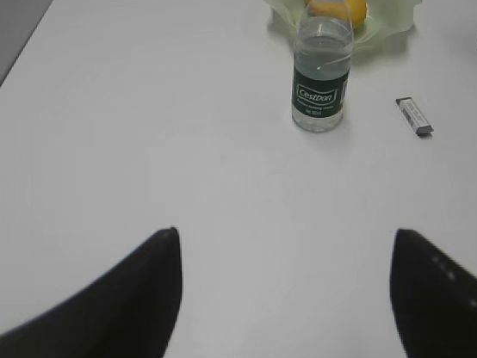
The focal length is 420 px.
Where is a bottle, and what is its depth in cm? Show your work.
Position in the image: (324, 40)
Edge pixels: (295, 44), (352, 53)
Apparent span = sqrt((352 - 295)^2 + (53 - 44)^2) = 58 px
Actual span: about 5.6 cm
Distance = focal length * actual span / apparent span = 420 * 5.6 / 58 = 40.6 cm
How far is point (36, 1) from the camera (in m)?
0.598
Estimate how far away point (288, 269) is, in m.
0.368
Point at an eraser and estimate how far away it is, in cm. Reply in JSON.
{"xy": [410, 109], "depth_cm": 49.1}
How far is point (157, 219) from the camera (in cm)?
40.0
